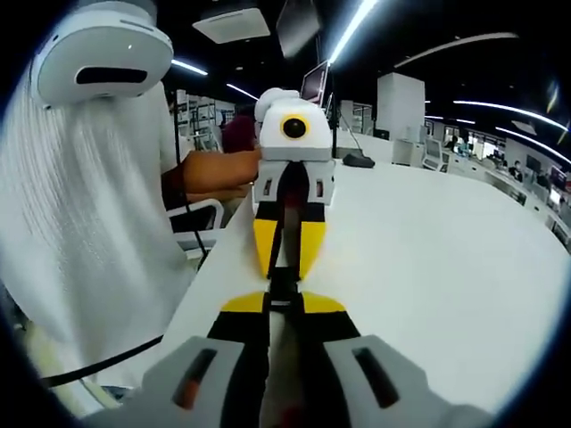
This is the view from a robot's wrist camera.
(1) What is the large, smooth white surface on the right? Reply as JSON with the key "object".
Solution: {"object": "table"}
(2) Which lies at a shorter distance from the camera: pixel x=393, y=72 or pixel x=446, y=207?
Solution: pixel x=446, y=207
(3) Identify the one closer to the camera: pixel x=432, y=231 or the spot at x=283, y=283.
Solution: the spot at x=283, y=283
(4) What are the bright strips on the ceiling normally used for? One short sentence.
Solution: They are used to light the room.
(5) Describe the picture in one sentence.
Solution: A gripper with yellow-and-black fingers faces another similar white, black and yellow device over a white table in an office, with a person's arm behind it and a white draped figure on the left.
